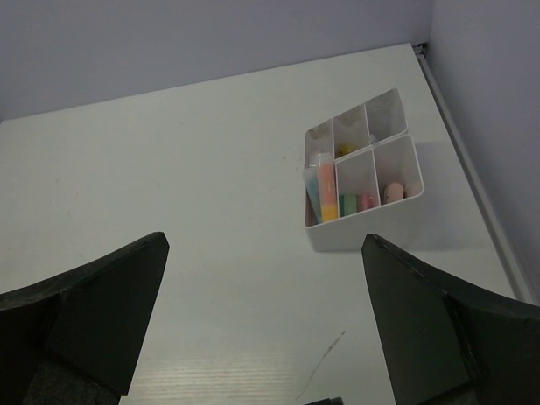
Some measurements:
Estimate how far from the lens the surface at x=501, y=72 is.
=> About 470 mm from the camera.
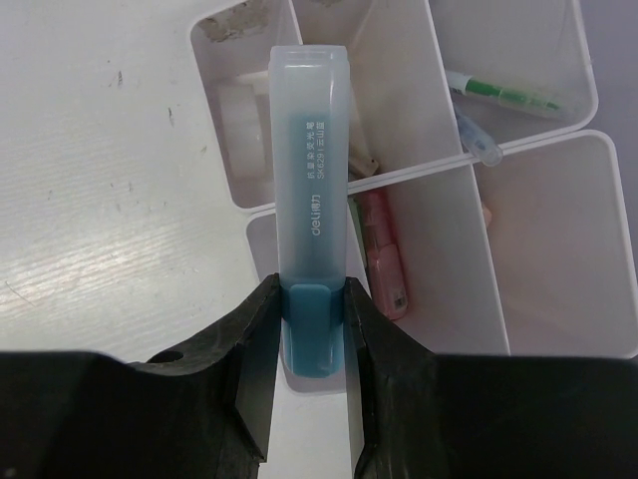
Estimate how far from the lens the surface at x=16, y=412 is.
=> About 31 mm from the camera.
